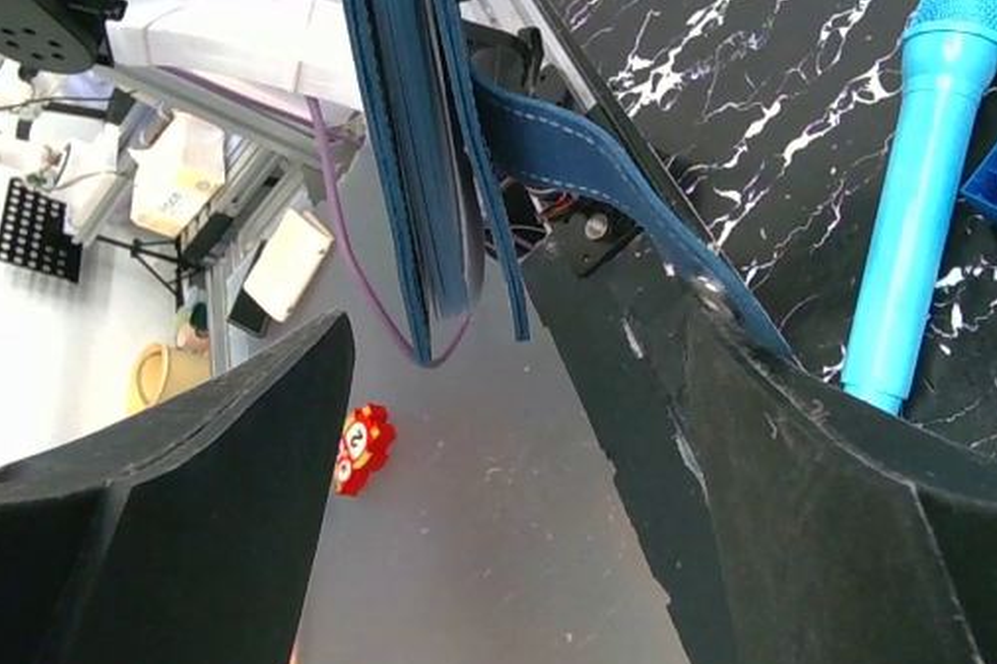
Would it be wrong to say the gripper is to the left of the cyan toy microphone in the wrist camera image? no
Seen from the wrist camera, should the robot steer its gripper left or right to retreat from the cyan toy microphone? left
